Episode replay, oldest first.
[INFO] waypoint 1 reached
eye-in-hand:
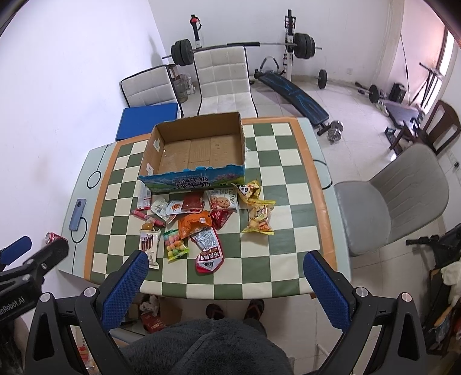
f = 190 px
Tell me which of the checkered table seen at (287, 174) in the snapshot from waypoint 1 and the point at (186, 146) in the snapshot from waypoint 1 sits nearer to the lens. checkered table seen at (287, 174) in the snapshot from waypoint 1
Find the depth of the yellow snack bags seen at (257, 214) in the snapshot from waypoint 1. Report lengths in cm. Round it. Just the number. 50
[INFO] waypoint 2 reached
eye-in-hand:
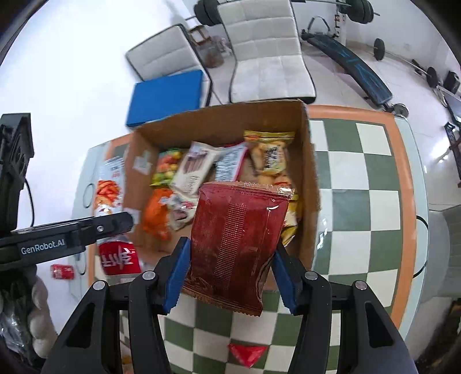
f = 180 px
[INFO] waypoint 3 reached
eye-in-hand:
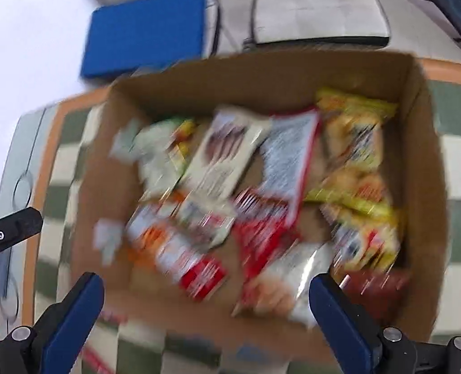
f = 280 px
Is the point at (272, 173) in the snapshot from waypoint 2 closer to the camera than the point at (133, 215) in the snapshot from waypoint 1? Yes.
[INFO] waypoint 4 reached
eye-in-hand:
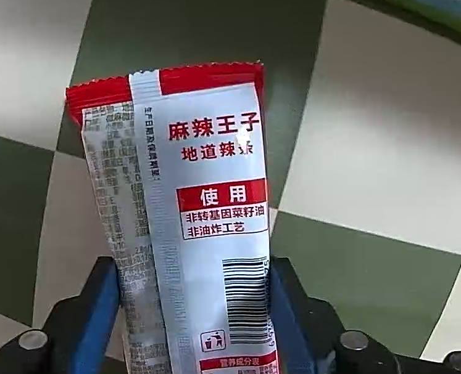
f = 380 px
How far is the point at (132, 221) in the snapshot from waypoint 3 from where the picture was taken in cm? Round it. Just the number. 29
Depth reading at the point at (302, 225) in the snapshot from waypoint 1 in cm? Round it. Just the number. 50
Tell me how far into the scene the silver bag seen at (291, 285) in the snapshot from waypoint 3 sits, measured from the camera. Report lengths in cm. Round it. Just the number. 25
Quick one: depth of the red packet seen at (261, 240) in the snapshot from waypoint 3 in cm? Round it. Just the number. 26
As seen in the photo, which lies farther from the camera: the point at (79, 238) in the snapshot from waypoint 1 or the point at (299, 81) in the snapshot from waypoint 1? point at (299, 81) in the snapshot from waypoint 1
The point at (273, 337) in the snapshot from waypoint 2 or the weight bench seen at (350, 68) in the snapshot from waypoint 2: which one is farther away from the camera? weight bench seen at (350, 68) in the snapshot from waypoint 2
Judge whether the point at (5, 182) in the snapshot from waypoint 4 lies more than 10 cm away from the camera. Yes.
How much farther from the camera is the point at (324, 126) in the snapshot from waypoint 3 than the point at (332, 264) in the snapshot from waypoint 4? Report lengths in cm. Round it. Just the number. 14
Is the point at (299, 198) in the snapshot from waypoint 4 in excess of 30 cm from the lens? No.
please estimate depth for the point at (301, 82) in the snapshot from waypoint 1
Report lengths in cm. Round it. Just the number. 213
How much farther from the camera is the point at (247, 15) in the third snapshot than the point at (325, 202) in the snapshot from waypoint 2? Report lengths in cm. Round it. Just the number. 103
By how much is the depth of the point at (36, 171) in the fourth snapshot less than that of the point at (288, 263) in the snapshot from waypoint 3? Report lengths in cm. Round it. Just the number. 12
